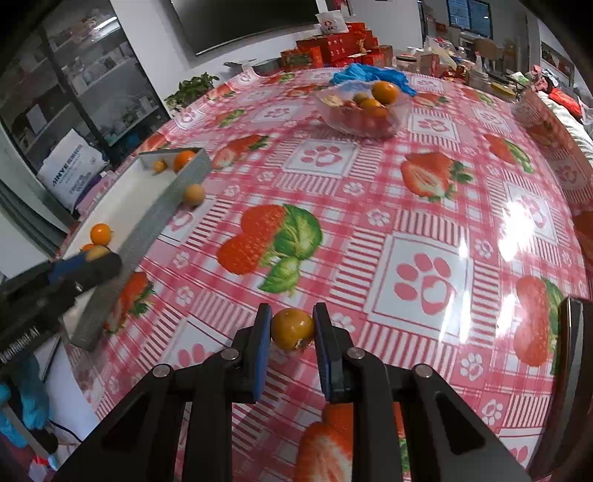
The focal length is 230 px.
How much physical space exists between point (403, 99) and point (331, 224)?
212 mm

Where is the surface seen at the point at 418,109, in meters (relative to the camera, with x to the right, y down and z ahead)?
(0.205, -0.231, 0.269)

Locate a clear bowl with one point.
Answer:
(365, 108)

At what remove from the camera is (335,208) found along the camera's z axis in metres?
0.19

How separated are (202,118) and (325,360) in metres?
0.56

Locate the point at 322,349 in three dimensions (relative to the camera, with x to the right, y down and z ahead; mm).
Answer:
(13, 39, 85)

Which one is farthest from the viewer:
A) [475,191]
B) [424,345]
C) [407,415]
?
[475,191]

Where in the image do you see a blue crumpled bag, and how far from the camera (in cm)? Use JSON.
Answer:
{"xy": [367, 74], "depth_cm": 35.0}

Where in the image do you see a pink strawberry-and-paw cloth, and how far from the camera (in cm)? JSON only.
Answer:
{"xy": [371, 223], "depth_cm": 17.7}

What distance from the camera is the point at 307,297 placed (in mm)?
156

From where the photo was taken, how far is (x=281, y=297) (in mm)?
161

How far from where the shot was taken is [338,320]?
14.2 centimetres

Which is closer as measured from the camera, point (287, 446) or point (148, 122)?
point (287, 446)

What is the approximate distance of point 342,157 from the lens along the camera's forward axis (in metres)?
0.23

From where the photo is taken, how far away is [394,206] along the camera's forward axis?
0.18m

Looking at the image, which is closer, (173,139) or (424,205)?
(424,205)

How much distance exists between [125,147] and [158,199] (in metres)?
1.43

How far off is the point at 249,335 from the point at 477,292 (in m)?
0.15

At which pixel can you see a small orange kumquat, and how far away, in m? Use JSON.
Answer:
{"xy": [293, 329], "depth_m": 0.106}

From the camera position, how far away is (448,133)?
0.22 metres

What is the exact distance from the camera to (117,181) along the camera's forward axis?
318 millimetres
